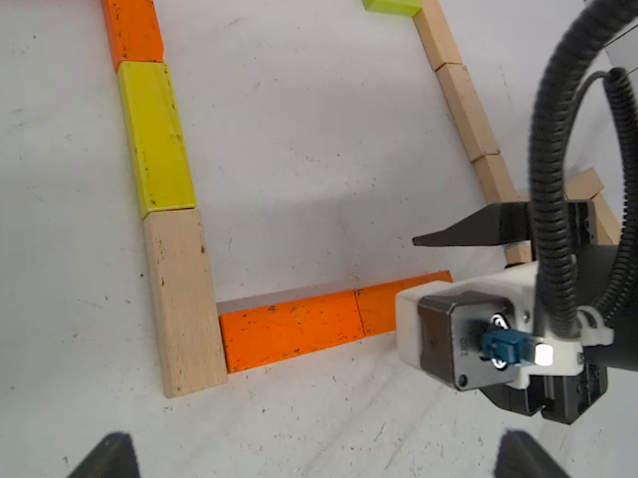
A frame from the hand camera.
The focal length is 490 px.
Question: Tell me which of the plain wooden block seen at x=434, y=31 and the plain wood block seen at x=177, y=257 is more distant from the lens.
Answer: the plain wooden block

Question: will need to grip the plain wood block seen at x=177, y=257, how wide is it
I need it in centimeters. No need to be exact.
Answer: 3 cm

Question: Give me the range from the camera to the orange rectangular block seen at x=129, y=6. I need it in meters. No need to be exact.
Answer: 0.30 m

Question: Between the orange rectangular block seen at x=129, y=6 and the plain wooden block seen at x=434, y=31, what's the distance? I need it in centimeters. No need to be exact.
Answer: 29 cm

